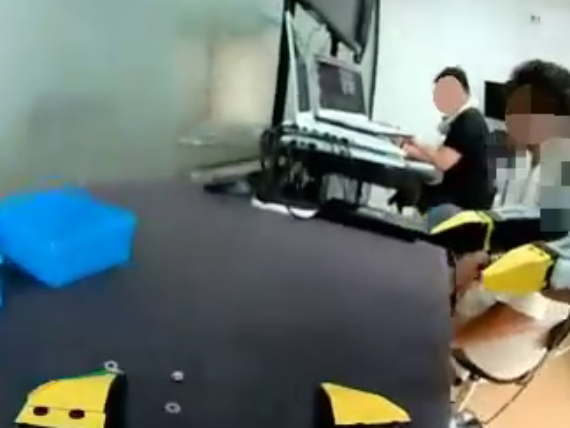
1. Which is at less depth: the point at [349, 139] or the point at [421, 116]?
the point at [349, 139]
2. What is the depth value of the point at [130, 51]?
73.1 centimeters
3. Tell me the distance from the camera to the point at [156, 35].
79.3 centimeters
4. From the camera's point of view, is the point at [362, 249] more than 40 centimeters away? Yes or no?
yes
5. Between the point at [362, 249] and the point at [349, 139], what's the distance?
27.2 centimeters
